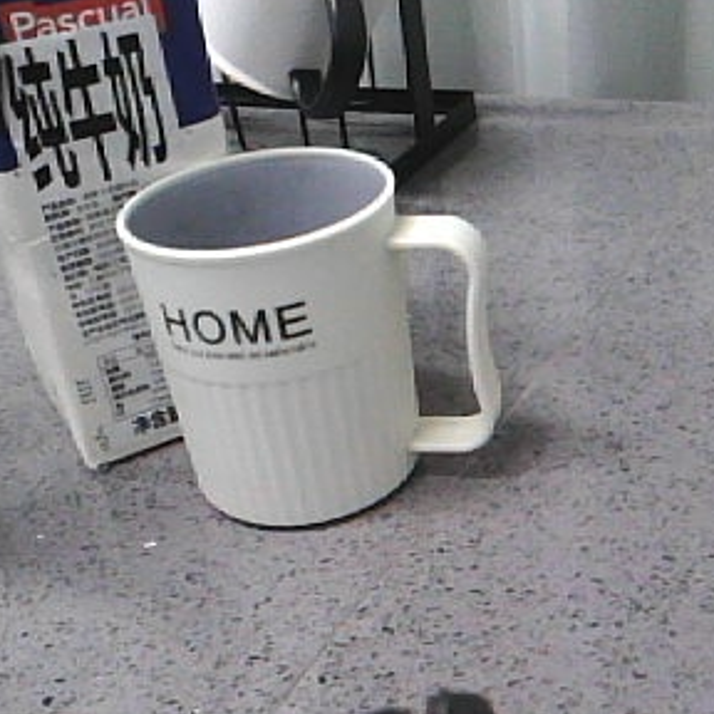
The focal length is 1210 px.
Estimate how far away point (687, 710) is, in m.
0.29
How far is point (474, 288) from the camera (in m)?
0.35
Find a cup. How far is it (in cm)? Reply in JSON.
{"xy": [286, 338], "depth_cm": 33.6}
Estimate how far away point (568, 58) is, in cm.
69.9
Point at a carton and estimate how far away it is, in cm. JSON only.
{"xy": [83, 192], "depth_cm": 37.3}
